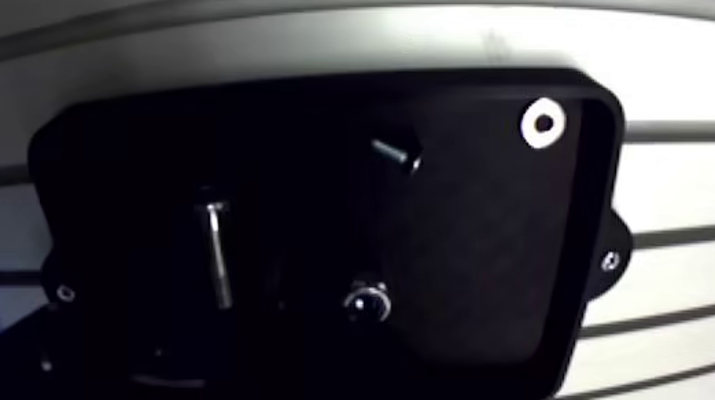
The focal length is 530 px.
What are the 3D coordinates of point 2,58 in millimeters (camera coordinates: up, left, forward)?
(53, 128, 154)

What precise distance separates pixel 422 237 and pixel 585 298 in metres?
0.071

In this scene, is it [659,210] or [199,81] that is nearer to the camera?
[199,81]

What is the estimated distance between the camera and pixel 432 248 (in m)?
0.194

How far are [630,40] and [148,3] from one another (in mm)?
163

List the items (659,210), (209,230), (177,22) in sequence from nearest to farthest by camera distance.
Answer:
(177,22)
(209,230)
(659,210)

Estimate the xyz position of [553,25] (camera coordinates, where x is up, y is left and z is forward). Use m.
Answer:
(0.058, -0.066, 0.159)

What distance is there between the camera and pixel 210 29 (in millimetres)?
155

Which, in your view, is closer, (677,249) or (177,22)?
(177,22)

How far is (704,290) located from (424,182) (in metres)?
0.166

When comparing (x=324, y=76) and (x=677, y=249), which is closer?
(x=324, y=76)

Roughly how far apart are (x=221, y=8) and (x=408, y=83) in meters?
0.063

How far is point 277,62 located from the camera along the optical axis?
0.532ft

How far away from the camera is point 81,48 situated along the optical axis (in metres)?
0.154

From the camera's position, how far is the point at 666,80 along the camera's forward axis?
169 millimetres

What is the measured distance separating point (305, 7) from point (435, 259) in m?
0.102

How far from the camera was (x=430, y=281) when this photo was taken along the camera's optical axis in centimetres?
20.1

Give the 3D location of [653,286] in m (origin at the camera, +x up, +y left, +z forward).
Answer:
(-0.039, -0.140, 0.217)

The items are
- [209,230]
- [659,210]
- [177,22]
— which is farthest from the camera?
[659,210]

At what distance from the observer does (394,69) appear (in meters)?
0.165

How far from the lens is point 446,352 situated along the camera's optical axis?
0.220 metres

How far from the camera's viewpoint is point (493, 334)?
0.709ft
